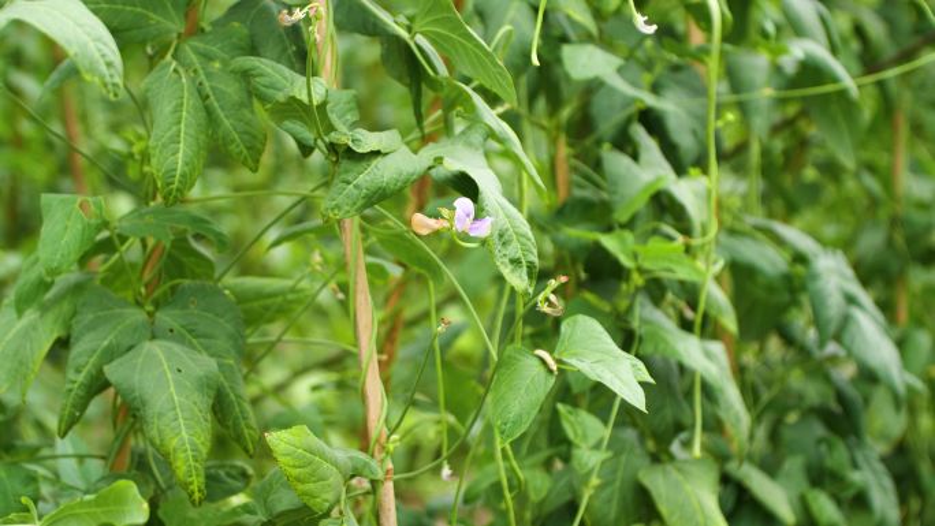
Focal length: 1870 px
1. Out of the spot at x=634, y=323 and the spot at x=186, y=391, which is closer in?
spot at x=186, y=391
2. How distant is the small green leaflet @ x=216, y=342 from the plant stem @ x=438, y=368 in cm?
12.8
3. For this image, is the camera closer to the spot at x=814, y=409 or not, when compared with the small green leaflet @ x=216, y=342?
No.
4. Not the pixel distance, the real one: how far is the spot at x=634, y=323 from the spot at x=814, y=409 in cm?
29.5
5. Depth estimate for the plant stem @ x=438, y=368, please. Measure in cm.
101.7
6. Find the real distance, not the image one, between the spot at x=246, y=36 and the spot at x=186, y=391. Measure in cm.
18.9
